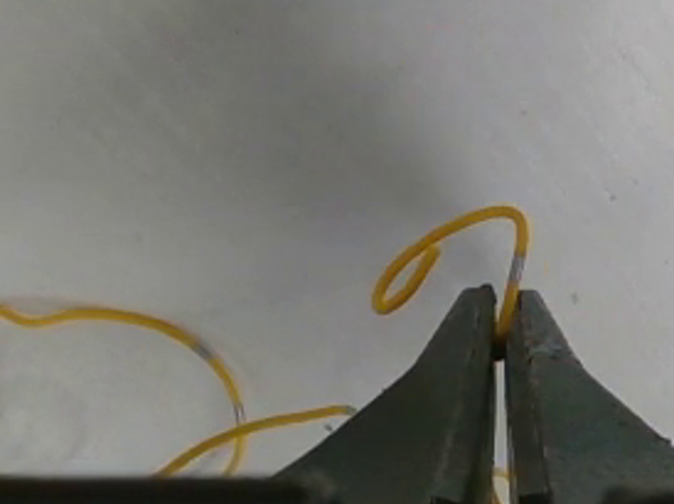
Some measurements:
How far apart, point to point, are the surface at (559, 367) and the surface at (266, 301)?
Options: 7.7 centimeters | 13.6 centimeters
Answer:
7.7 centimeters
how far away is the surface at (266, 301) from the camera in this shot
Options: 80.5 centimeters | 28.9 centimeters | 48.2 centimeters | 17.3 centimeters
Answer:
17.3 centimeters
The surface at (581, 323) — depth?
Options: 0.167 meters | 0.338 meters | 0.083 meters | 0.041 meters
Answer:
0.167 meters
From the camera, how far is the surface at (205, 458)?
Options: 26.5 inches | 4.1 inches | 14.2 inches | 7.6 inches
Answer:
7.6 inches
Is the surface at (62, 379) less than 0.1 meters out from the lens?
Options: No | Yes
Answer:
No
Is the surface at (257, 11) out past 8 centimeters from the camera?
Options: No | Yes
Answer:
Yes
